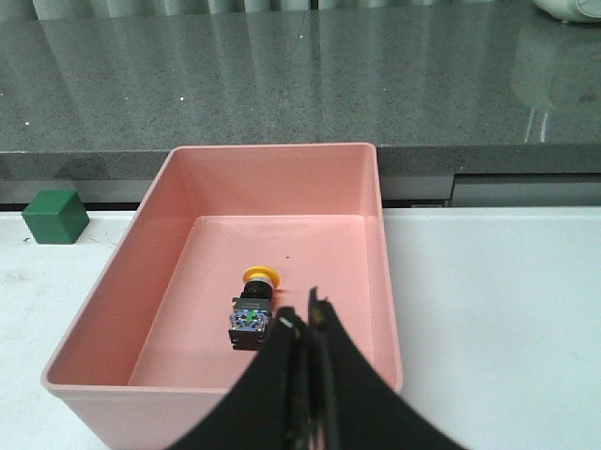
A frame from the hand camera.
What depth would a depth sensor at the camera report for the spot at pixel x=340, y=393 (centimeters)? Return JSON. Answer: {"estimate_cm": 7.5}
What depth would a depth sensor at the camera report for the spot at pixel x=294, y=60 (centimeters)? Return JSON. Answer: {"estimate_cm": 77.9}
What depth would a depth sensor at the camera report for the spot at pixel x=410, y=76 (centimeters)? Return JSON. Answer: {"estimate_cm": 69.1}
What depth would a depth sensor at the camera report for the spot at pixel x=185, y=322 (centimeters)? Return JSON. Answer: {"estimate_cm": 46.1}
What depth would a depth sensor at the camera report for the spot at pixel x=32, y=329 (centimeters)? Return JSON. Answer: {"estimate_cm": 47.4}
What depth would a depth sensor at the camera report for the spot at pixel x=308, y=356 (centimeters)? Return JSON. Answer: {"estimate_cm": 9.2}
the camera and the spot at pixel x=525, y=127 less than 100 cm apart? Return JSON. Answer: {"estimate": true}
